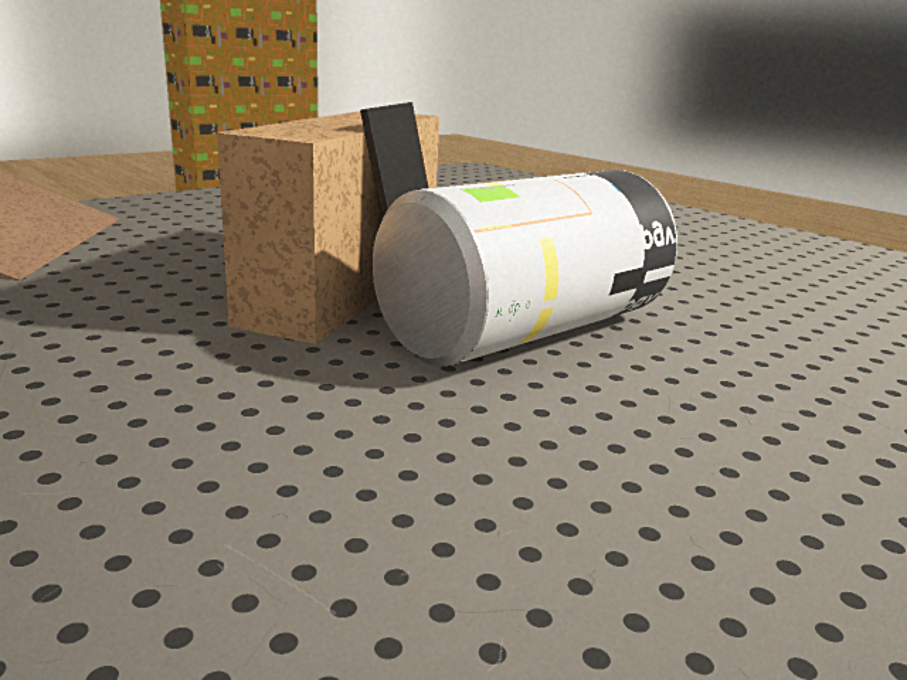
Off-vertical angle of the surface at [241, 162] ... 0°
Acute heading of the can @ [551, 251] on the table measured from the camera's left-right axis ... 41°
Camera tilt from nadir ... 68°
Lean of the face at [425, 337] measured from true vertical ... 0°
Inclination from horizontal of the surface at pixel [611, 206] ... 41°
